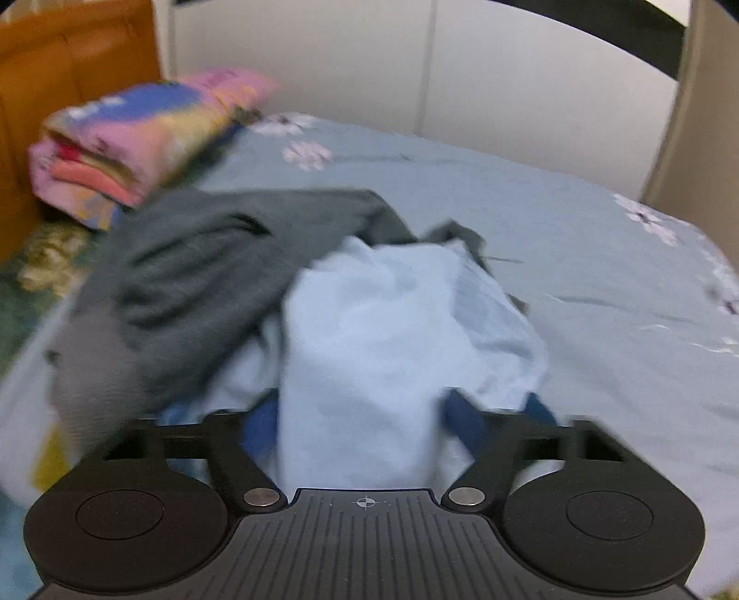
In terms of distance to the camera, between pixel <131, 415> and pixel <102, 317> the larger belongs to pixel <102, 317>.
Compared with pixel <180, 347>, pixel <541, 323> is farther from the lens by 25.6 cm.
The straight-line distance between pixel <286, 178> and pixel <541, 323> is 54.2 cm.
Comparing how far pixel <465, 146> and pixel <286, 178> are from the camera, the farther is pixel <465, 146>.
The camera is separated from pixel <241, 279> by 15.5 cm.
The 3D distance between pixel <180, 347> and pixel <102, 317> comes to 5.3 cm.
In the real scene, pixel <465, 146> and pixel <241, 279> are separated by 125.8 cm, point to point.
